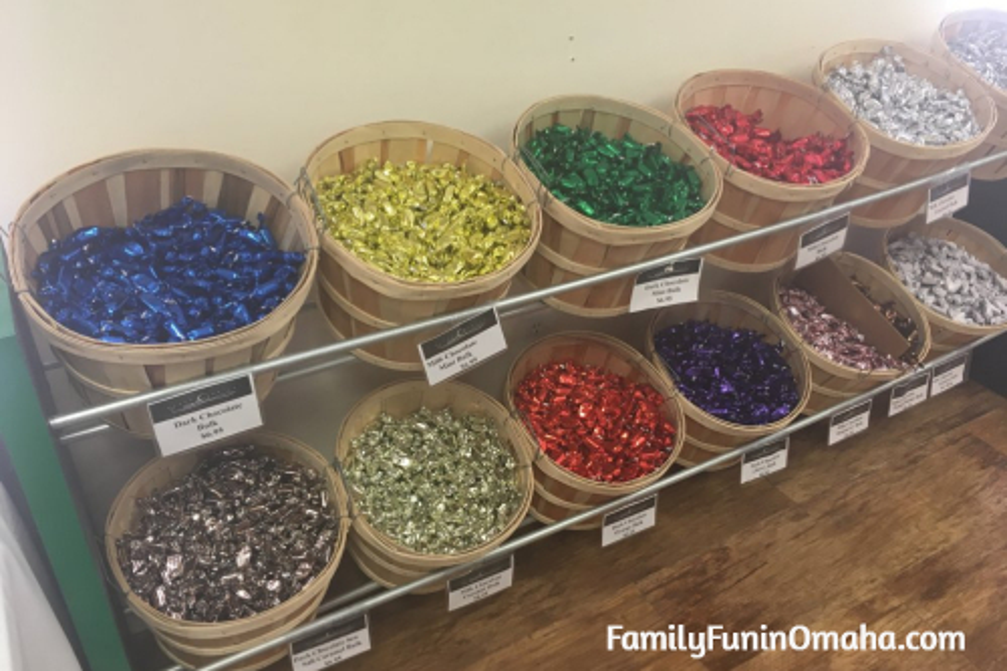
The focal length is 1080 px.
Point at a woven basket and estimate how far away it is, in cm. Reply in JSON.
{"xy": [131, 202], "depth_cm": 122.7}
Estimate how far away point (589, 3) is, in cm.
145.2
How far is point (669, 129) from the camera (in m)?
1.486
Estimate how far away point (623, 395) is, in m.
1.653
